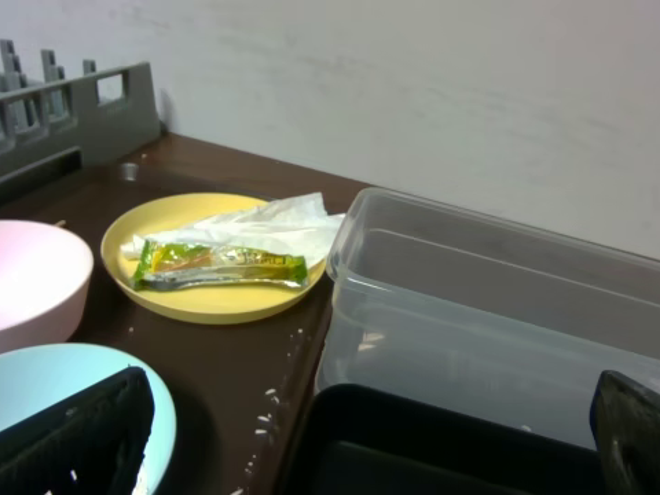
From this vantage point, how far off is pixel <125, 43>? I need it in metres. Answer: Around 0.61 metres
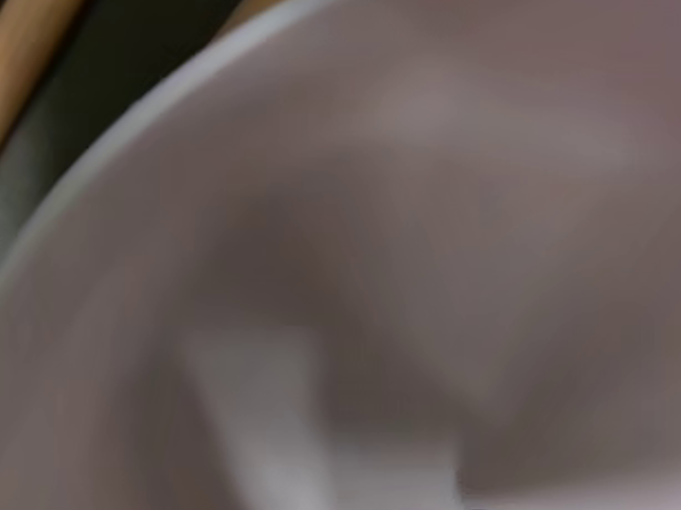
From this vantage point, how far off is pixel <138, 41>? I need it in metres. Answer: Around 0.09 metres
